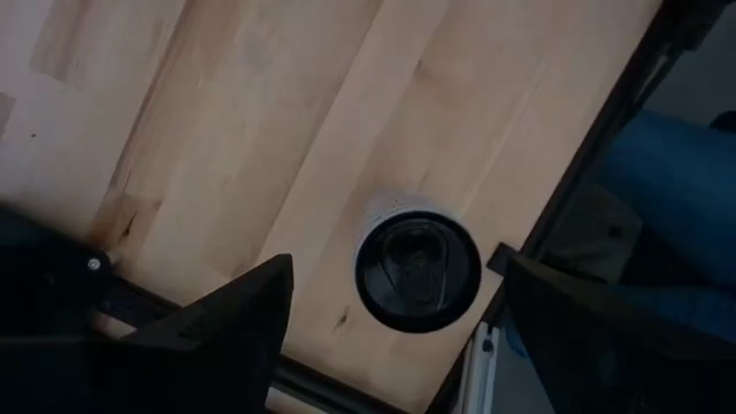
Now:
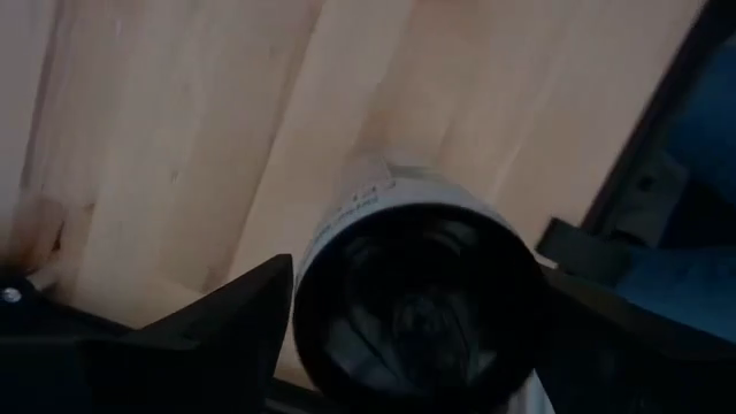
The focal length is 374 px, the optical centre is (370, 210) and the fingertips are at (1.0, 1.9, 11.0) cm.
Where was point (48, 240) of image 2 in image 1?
[121, 227]
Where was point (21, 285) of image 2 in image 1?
[101, 257]
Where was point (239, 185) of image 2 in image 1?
[271, 197]
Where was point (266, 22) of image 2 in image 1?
[305, 82]
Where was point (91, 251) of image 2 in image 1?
[151, 238]
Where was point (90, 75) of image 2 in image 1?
[175, 109]
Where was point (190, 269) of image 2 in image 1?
[224, 259]
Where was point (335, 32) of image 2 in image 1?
[353, 94]
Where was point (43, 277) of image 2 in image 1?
[113, 255]
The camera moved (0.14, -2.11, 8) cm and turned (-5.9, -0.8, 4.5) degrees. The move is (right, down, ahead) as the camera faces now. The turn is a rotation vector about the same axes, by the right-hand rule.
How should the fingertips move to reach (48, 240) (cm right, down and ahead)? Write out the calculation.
In image 1: (121, 227)
Lens distortion: small
With the camera's turn undone = (121, 227) rotated by (5.9, 0.8, -4.5) degrees = (130, 208)
Disparity in x = 130 - 48 = 82 px
Pixels from centre = 130 - 370 = -240 px
Depth = (focal length × move right - pixels from centre × move ahead) / disparity = (374 × 0.14 - (-240) × 8) / 82 = (52.36 - (-1920)) / 82 = 1972.36 / 82 = 24.1 cm
Right of the camera ≈ -21.1 cm
Down from the camera ≈ 2.0 cm
Offset = (right, down, depth) - fingertips = (-21.1, 2.0, 24.1) - (1.0, 1.9, 11.0) = (-22.1, 0.1, 13.1) cm
Between the fingers? no
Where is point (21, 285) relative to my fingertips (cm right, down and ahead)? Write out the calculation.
In image 1: (101, 257)
Lens distortion: small
With the camera's turn undone = (101, 257) rotated by (5.9, 0.8, -4.5) degrees = (114, 238)
Disparity in x = 114 - 21 = 93 px
Pixels from centre = 114 - 370 = -256 px
Depth = (focal length × move right - pixels from centre × move ahead) / disparity = (374 × 0.14 - (-256) × 8) / 93 = (52.36 - (-2048)) / 93 = 2100.36 / 93 = 22.6 cm
Right of the camera ≈ -21.4 cm
Down from the camera ≈ 4.6 cm
Offset = (right, down, depth) - fingertips = (-21.4, 4.6, 22.6) - (1.0, 1.9, 11.0) = (-22.4, 2.7, 11.6) cm
Between the fingers? no
